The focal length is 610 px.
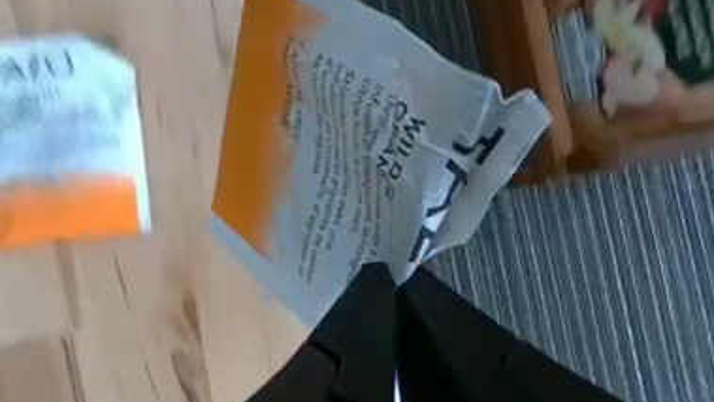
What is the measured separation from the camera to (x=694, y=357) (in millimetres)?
272

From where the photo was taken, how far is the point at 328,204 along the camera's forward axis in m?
0.113

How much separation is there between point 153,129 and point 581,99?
0.166 m

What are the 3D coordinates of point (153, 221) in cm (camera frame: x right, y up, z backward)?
(-8.1, -0.8, -24.2)

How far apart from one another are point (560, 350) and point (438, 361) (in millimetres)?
208

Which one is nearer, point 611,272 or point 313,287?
point 313,287

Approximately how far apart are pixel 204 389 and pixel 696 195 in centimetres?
22.8

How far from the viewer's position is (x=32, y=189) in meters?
0.234

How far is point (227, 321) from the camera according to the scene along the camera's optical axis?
24.4 centimetres

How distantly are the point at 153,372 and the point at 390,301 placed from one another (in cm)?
18.0

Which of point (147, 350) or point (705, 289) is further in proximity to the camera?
point (705, 289)

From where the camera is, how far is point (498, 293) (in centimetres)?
26.1

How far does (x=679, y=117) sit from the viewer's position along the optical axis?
0.691ft

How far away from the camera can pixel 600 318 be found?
267 millimetres

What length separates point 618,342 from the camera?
0.876 feet

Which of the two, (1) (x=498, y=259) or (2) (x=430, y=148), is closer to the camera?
(2) (x=430, y=148)

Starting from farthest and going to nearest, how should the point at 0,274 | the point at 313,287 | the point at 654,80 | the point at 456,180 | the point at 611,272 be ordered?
1. the point at 611,272
2. the point at 0,274
3. the point at 654,80
4. the point at 313,287
5. the point at 456,180

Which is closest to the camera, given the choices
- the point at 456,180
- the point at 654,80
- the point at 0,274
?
the point at 456,180

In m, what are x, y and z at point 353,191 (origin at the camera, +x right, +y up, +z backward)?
(-0.001, 0.002, -0.108)

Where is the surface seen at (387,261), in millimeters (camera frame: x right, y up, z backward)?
(5, -10, -104)

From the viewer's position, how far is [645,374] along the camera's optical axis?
268 mm

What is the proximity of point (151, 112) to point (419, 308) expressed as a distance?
7.52 inches

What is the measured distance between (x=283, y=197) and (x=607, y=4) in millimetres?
161
